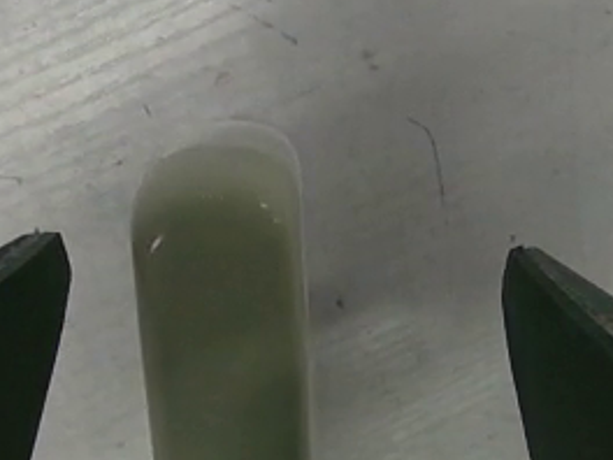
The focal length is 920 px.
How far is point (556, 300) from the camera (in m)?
0.12
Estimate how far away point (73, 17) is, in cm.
19.1
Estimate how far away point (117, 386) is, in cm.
20.3
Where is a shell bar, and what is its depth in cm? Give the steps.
Location: (228, 405)
Opposite edges: (148, 404), (310, 396)
Apparent size = sqrt((310 - 148)^2 + (404 - 396)^2) = 162 px
Actual size: about 2.8 cm
Depth = focal length * actual size / apparent size = 920 * 2.8 / 162 = 15.9 cm
